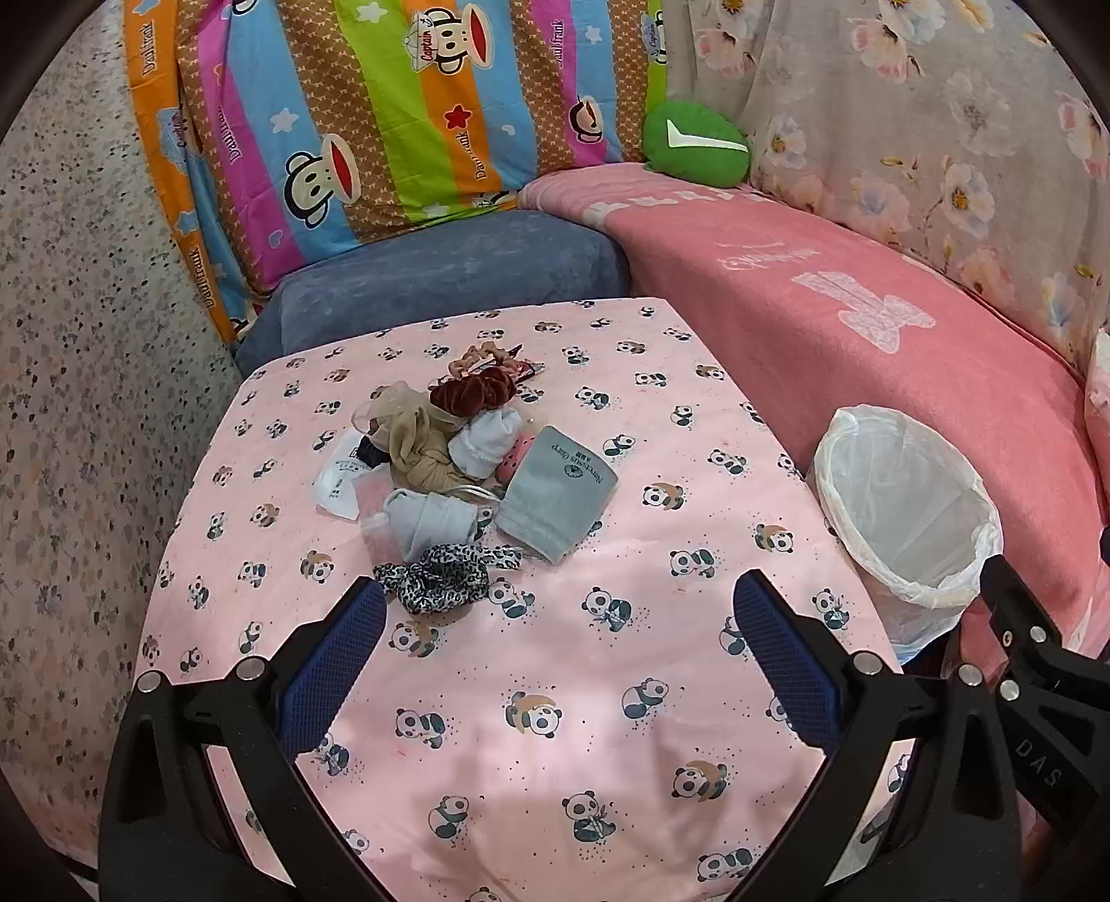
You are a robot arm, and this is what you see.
- What would you say the width of the grey pouch at [560, 486] is (mm)? Digits only.
= 71
- the grey pouch at [560, 486] vs the pink panda-print cloth at [583, 730], which is further away
= grey pouch
